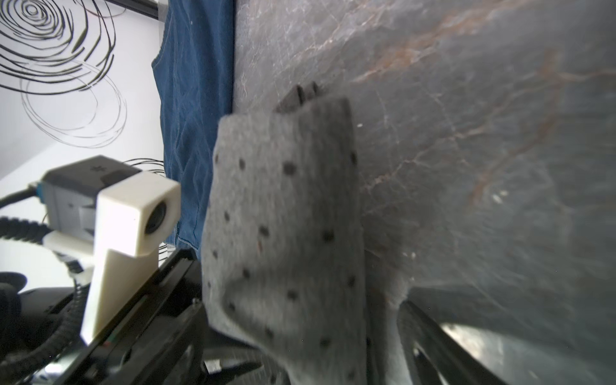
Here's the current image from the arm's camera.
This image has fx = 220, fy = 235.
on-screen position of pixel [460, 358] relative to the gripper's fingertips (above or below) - below
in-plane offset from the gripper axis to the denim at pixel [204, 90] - 11.7 centimeters to the left; 7.5 centimeters up
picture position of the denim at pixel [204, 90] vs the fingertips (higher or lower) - higher
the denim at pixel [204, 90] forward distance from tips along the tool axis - 21.0 centimeters
